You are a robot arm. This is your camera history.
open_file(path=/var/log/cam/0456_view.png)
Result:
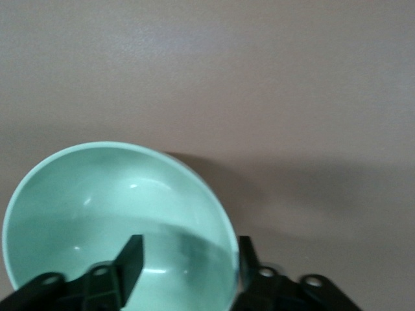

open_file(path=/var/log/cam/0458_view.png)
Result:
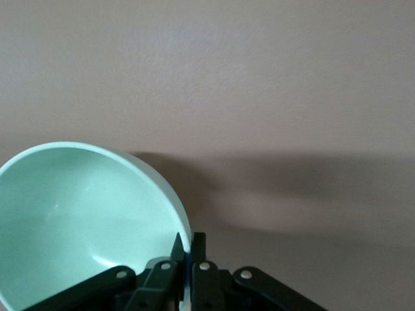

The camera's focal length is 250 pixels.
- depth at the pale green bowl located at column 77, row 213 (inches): 7
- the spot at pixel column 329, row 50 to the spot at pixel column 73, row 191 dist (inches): 8
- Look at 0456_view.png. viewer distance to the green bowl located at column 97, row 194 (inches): 7
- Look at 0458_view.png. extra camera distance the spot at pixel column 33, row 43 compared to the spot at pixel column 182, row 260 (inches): 3
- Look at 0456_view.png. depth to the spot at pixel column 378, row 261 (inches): 7
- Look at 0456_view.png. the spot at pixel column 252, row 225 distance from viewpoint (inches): 7
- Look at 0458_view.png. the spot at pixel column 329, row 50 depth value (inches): 7
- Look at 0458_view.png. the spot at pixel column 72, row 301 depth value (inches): 4
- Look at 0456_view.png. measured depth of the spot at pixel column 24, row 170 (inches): 8
